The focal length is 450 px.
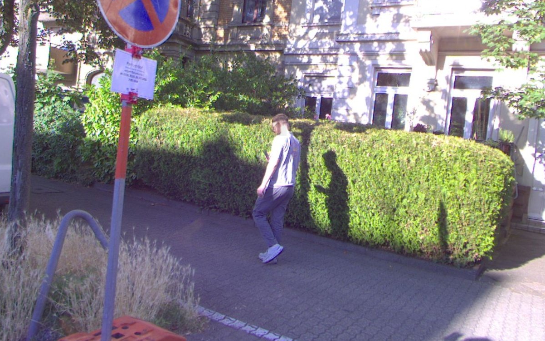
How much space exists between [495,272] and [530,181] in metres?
5.36

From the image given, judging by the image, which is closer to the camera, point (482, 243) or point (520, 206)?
point (482, 243)

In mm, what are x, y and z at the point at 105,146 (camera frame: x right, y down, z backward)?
(-3483, -483, -9374)

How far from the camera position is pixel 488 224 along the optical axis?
5.72 metres

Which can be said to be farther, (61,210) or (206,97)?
(206,97)

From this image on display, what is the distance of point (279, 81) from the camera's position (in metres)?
14.2

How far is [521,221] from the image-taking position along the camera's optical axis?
10.7 m

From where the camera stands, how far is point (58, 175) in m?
10.4

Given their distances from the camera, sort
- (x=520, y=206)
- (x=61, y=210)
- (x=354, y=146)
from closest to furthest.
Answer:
1. (x=354, y=146)
2. (x=61, y=210)
3. (x=520, y=206)

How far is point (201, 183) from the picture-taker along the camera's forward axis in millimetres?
7959

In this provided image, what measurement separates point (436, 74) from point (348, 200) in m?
6.88

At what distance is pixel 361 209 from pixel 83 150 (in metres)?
6.60

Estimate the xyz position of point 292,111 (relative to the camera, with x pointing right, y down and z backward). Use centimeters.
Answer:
(61, -175, -1367)

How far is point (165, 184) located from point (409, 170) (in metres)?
4.65

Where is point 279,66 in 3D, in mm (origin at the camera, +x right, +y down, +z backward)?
(256, -3612, -15991)

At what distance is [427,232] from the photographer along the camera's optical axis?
19.5ft

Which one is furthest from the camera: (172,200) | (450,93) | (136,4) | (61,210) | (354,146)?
(450,93)

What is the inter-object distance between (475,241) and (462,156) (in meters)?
1.06

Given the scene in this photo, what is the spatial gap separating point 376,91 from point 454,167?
7.58m

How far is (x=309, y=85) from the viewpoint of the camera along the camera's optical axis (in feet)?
46.4

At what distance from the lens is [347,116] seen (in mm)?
13143

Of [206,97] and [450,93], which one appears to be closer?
[206,97]

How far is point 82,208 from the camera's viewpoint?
25.2 feet
